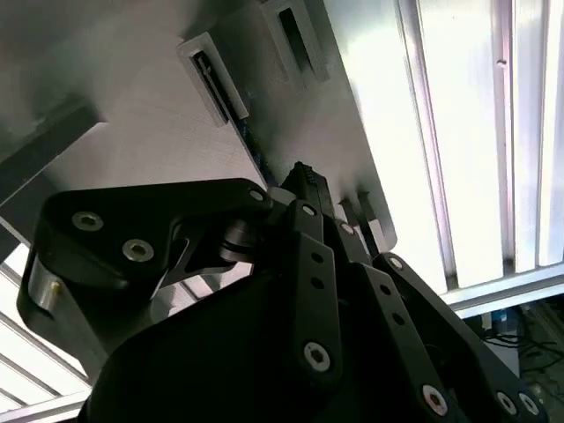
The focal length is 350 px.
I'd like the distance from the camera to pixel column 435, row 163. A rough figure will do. 0.19 metres.
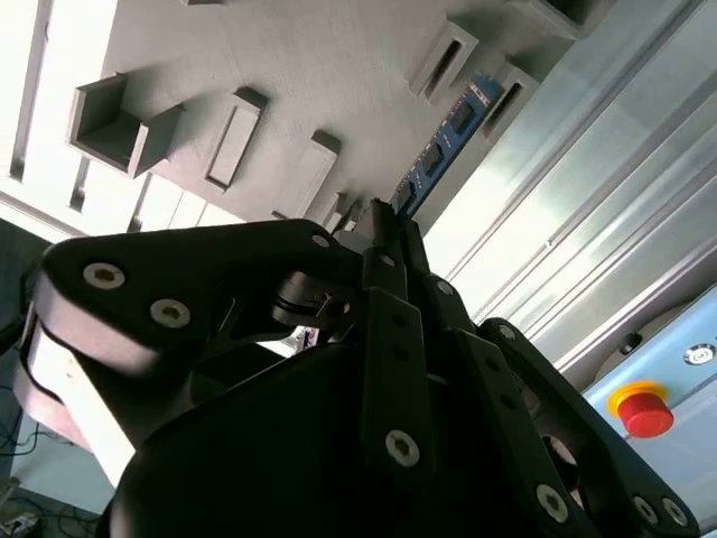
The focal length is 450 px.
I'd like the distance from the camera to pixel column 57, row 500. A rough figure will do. 2.05 metres.
